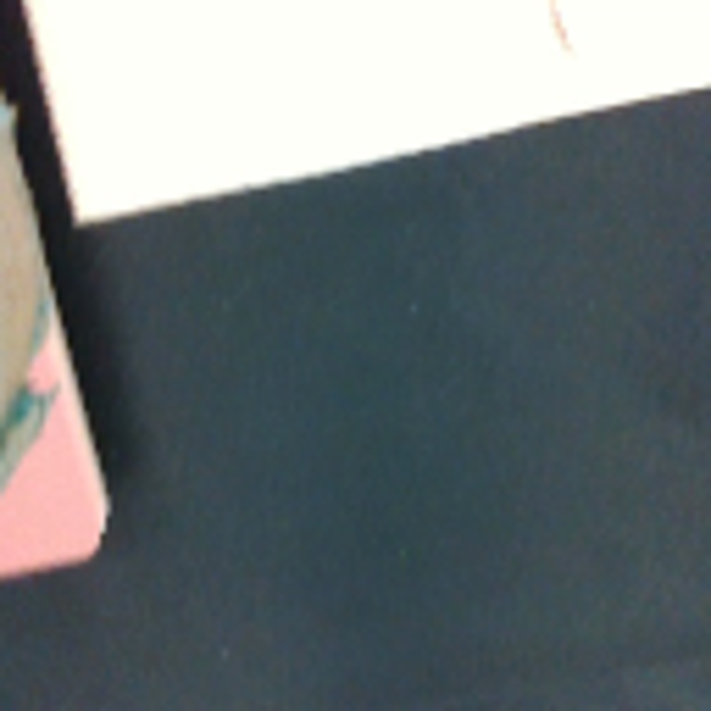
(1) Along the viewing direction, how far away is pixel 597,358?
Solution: 0.283 m
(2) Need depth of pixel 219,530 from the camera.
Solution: 0.303 m
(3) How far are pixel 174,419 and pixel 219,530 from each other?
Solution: 0.044 m
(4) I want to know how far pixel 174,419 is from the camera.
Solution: 0.286 m
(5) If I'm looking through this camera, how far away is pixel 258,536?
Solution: 0.304 m
